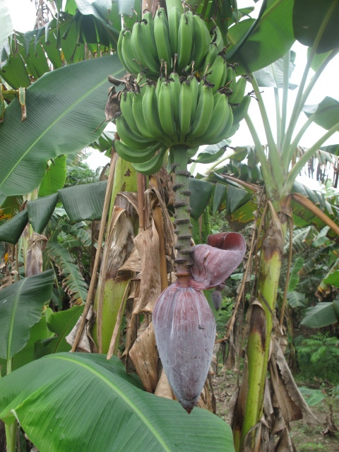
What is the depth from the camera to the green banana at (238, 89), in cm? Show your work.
Opposite edges: (243, 77), (233, 105)
Actual span across the view ≈ 7.8 cm
Span in pixels = √((243 - 233)² + (105 - 77)²) = 30 px
Focal length ≈ 360 px
Depth = focal length × actual span / span in pixels = 360 × 7.8 / 30 = 93.6 cm
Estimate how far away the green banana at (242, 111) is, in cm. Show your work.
Opposite edges: (248, 95), (233, 124)
Actual span across the view ≈ 8.9 cm
Span in pixels = √((248 - 233)² + (124 - 95)²) = 33 px
Depth = focal length × actual span / span in pixels = 360 × 8.9 / 33 = 97.1 cm
